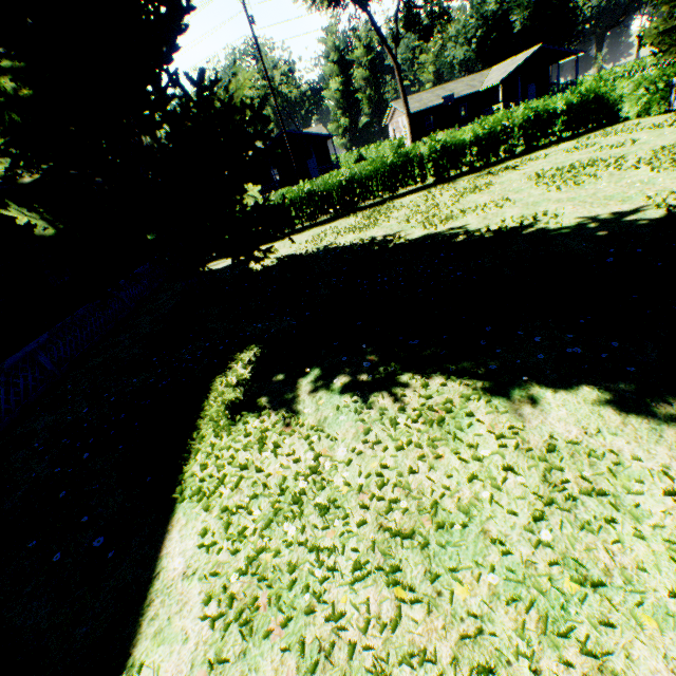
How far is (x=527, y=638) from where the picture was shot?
6.79ft

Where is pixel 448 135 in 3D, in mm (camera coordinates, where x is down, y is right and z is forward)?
(-10445, 5700, 17453)

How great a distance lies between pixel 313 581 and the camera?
109 inches

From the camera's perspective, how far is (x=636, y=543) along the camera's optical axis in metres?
2.37

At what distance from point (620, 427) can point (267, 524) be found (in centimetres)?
347

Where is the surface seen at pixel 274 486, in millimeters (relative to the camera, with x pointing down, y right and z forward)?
(1645, -708, 3746)

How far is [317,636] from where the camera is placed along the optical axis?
2447mm

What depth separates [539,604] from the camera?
2.24 meters

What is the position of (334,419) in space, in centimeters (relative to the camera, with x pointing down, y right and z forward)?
(106, -5, 439)

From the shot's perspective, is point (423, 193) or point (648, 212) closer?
point (648, 212)

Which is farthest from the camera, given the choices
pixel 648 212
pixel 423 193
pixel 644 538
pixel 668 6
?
pixel 668 6

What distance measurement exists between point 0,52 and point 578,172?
50.1 ft

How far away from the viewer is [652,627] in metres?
2.01

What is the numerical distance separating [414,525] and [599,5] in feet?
415

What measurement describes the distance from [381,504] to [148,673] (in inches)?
85.9

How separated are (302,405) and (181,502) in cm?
187

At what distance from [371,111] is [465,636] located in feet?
310

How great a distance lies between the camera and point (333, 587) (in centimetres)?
270

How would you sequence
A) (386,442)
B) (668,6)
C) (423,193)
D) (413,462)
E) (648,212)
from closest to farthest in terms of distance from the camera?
(413,462), (386,442), (648,212), (423,193), (668,6)

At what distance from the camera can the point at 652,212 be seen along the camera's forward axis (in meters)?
6.96

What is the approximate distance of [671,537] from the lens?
235 cm
